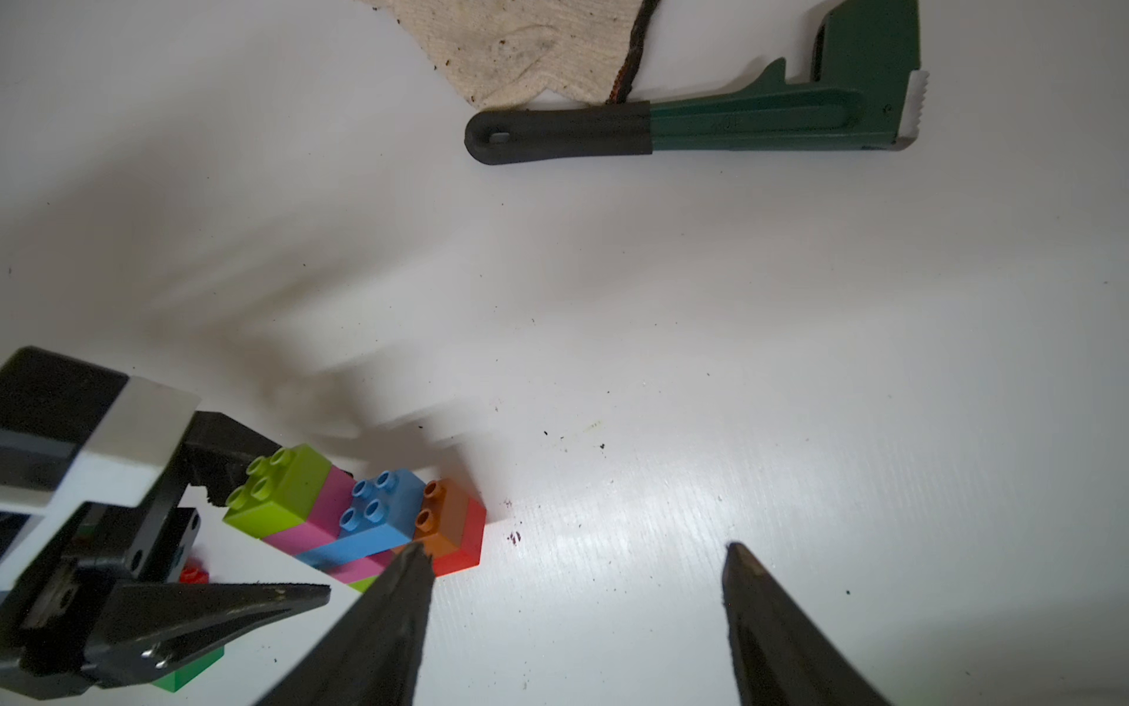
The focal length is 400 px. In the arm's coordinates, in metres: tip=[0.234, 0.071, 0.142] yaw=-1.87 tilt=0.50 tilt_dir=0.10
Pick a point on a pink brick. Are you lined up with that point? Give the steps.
Pink brick: at (319, 530)
Going straight down, the gripper lands at: (622, 441)
Error right in the picture ≈ -0.146 m
Error up in the picture ≈ -0.036 m
Picture right, in the arm's axes = (cos(yaw), sin(yaw)) = (cos(-1.87), sin(-1.87)) = (-0.295, -0.956)
Picture up, in the arm's axes = (-sin(yaw), cos(yaw)) = (0.956, -0.295)
Move = error right · picture right + error up · picture up = -0.146 · (-0.295, -0.956) + (-0.036) · (0.956, -0.295) = (0.009, 0.150) m
Target = tip + move = (0.234, 0.071) + (0.009, 0.150) = (0.243, 0.221) m
Distance to move = √(0.009² + 0.150²) = 0.150 m
Lined up (within 0.02 m)? 0.150 ≥ 0.02, so no
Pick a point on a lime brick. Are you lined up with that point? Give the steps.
Lime brick: at (272, 501)
Going straight down, the gripper lands at: (622, 441)
Error right in the picture ≈ -0.158 m
Error up in the picture ≈ -0.018 m
Picture right, in the arm's axes = (cos(yaw), sin(yaw)) = (cos(-1.87), sin(-1.87)) = (-0.295, -0.956)
Picture up, in the arm's axes = (-sin(yaw), cos(yaw)) = (0.956, -0.295)
Move = error right · picture right + error up · picture up = -0.158 · (-0.295, -0.956) + (-0.018) · (0.956, -0.295) = (0.029, 0.156) m
Target = tip + move = (0.234, 0.071) + (0.029, 0.156) = (0.263, 0.227) m
Distance to move = √(0.029² + 0.156²) = 0.159 m
Lined up (within 0.02 m)? 0.159 ≥ 0.02, so no
